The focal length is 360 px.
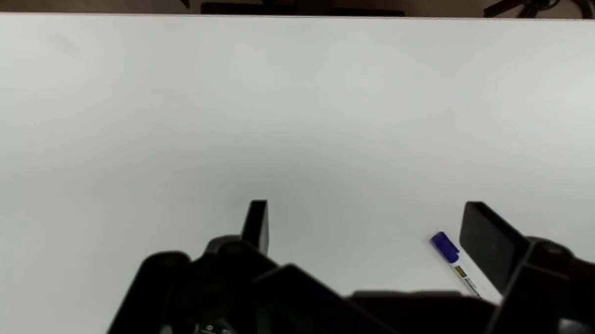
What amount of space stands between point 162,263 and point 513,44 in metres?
0.464

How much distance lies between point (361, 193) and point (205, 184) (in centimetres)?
18.6

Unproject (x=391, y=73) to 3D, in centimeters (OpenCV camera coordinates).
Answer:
(10.8, -10.8, 41.7)

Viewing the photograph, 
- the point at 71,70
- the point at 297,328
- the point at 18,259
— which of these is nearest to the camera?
the point at 297,328

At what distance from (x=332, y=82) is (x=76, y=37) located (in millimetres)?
277

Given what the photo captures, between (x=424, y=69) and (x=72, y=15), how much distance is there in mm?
386

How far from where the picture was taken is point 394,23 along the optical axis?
407 millimetres

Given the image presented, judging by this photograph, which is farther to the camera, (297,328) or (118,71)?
(118,71)

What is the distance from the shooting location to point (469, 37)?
41.7 cm

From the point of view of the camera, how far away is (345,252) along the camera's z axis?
45.2 centimetres

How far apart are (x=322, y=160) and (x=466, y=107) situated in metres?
0.184

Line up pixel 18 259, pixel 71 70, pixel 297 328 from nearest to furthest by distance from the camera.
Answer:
pixel 297 328 → pixel 71 70 → pixel 18 259

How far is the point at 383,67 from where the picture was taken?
415mm

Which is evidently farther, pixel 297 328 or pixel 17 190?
pixel 17 190

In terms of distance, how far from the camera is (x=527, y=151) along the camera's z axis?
447 millimetres

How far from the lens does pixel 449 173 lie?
0.444 metres

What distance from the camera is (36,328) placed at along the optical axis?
1.442ft

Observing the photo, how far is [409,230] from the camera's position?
0.453m

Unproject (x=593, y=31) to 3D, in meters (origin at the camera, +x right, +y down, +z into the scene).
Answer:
(0.349, -0.160, 0.428)

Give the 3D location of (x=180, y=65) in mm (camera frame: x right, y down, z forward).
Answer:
(-128, -111, 398)

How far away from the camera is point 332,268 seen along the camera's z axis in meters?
0.454

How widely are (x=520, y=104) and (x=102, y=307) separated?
563 mm
